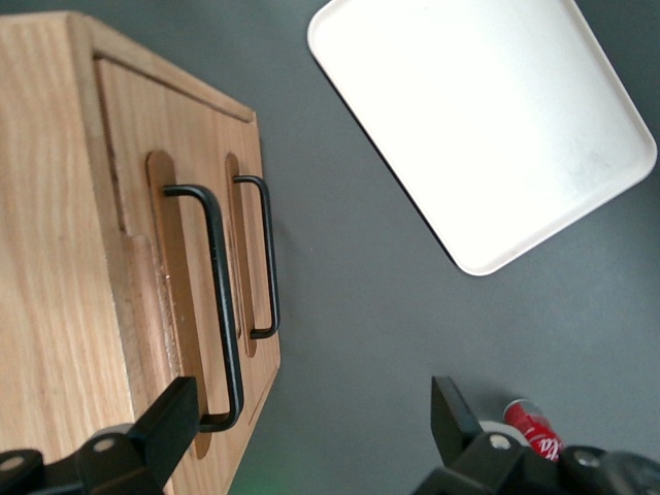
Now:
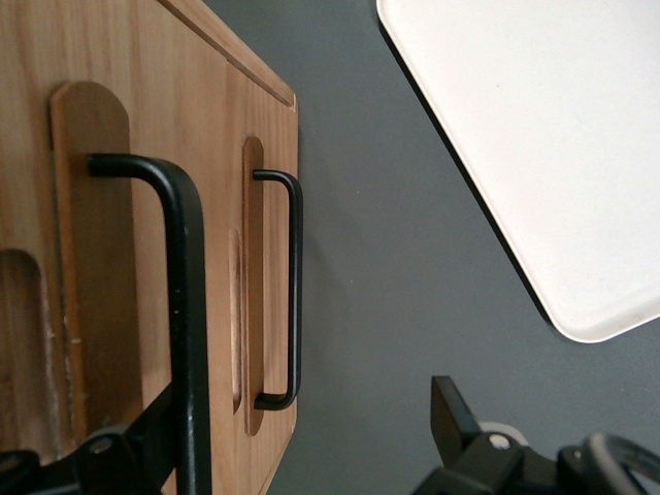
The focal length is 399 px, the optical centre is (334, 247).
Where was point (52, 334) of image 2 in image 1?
[158, 274]
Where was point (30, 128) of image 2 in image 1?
[142, 178]
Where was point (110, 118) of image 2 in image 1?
[167, 165]
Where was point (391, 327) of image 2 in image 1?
[344, 280]
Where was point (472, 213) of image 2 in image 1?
[394, 190]
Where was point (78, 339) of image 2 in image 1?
[168, 276]
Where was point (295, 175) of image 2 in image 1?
[261, 175]
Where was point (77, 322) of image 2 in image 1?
[168, 267]
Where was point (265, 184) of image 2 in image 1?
[241, 185]
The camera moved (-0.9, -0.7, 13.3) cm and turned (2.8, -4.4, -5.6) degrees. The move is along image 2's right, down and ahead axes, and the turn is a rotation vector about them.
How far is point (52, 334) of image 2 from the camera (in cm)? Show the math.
Match in image 1: (158, 274)
Lens distortion: small
With the camera's turn undone = (158, 274) rotated by (-2.8, 4.4, 5.6) degrees = (190, 277)
Parallax in x = 190 - 52 = 138 px
Pixels from centre = 190 - 334 = -144 px
Depth = (focal length · move right - pixels from centre · move ahead) / parallax = (399 · (-0.9) - (-144) · 13.3) / 138 = (-359.1 - (-1915.2)) / 138 = 1556.1 / 138 = 11.3 cm
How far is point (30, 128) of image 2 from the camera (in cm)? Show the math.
Match in image 1: (142, 178)
Lens distortion: small
With the camera's turn undone = (142, 178) rotated by (-2.8, 4.4, 5.6) degrees = (186, 184)
Parallax in x = 186 - 30 = 156 px
Pixels from centre = 186 - 334 = -148 px
Depth = (focal length · move right - pixels from centre · move ahead) / parallax = (399 · (-0.9) - (-148) · 13.3) / 156 = (-359.1 - (-1968.4)) / 156 = 1609.3 / 156 = 10.3 cm
